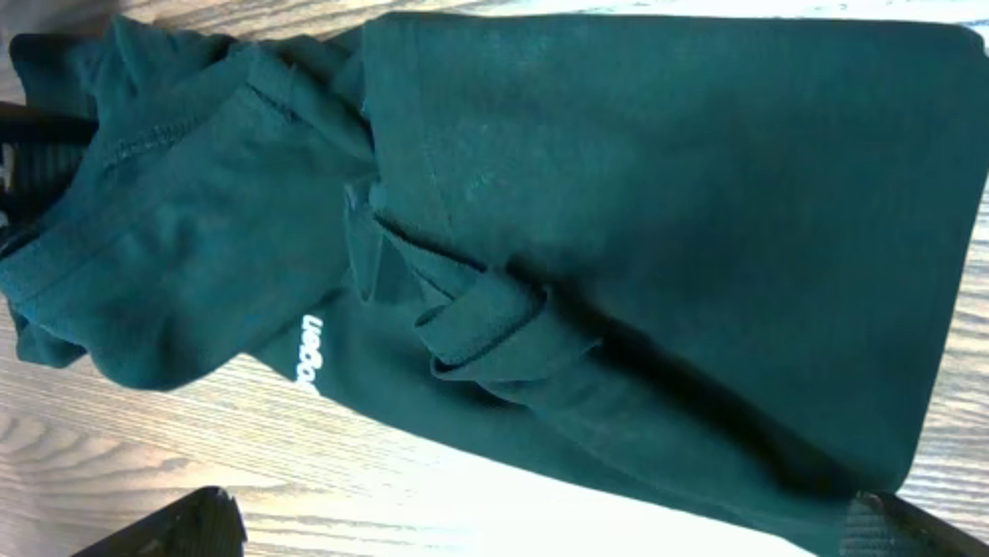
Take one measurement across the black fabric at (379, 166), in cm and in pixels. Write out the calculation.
Physical span ≈ 38.7 cm
Endpoints: (25, 80), (951, 306)
Apparent span = √((951 - 25)² + (306 - 80)²) = 953 px
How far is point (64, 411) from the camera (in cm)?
39.4
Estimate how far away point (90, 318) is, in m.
0.23
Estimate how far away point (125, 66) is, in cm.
25.1
